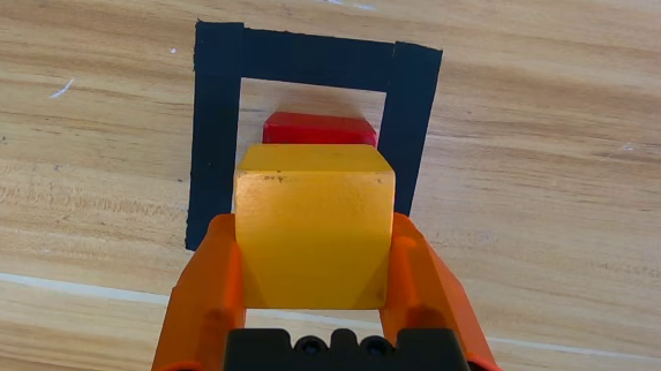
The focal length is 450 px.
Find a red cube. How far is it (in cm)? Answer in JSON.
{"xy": [317, 129], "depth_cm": 16.9}
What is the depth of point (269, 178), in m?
0.12
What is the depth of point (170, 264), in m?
0.22
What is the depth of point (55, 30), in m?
0.19
